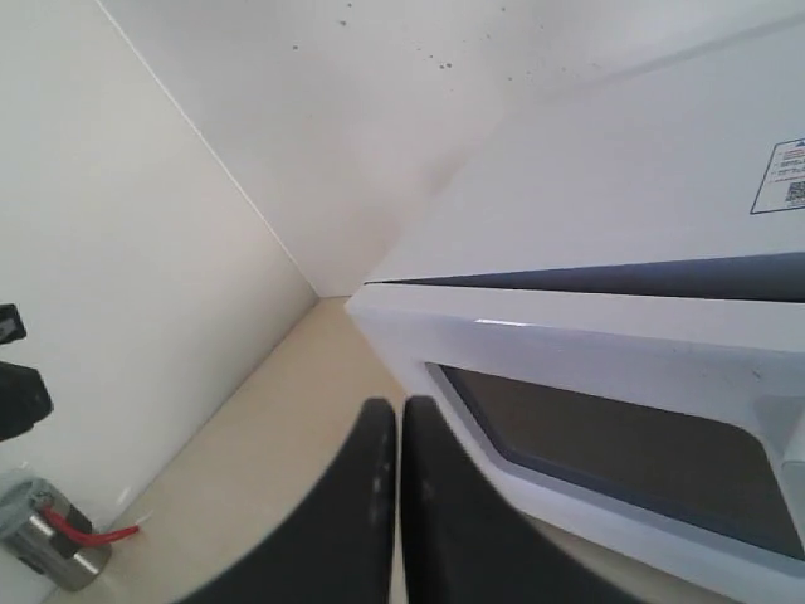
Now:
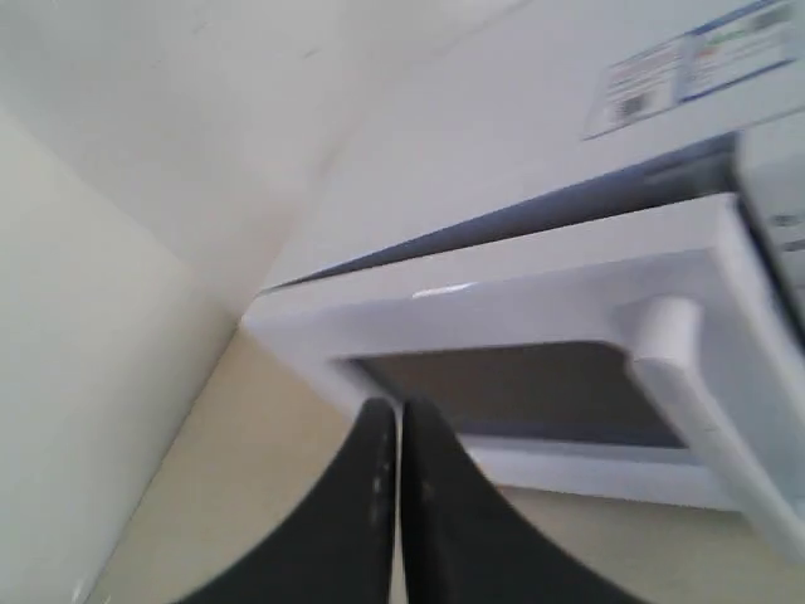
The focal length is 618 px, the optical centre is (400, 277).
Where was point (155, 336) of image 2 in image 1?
[237, 294]
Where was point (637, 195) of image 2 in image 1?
[801, 284]
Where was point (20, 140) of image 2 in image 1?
[164, 83]
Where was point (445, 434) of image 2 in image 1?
on the gripper
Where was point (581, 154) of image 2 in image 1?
[746, 226]
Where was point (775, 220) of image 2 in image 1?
out of view
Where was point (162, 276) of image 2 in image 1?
[257, 239]
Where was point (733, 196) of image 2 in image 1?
out of view
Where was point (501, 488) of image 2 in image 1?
[550, 537]
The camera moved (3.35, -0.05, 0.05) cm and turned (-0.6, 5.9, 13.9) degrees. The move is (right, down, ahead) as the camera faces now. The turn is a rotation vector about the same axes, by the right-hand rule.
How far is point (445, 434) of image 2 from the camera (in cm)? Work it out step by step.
Match in image 1: it moves with the camera, so can't triangulate
Depth by eye ≈ 9.7 cm
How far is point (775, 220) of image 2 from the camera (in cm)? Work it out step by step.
Match in image 1: out of view, so can't triangulate
Depth by eye ≈ 25.5 cm
